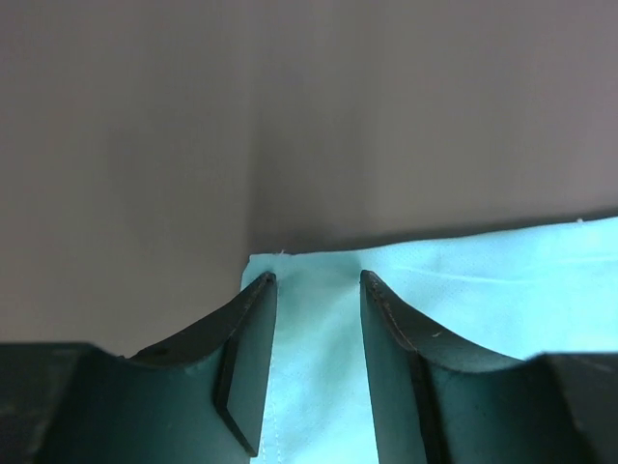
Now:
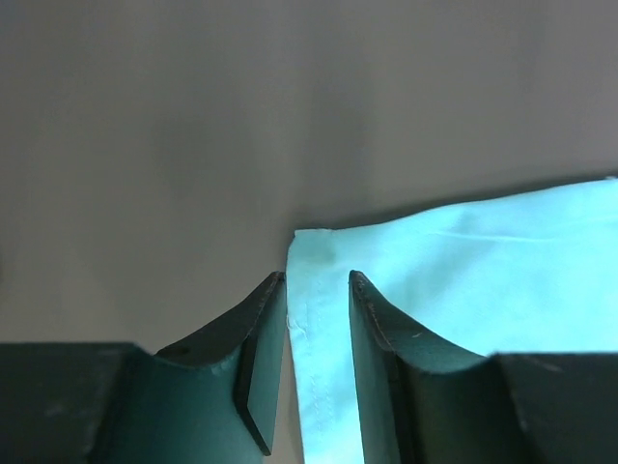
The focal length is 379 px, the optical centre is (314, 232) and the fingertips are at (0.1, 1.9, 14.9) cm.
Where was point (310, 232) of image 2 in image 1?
[266, 257]
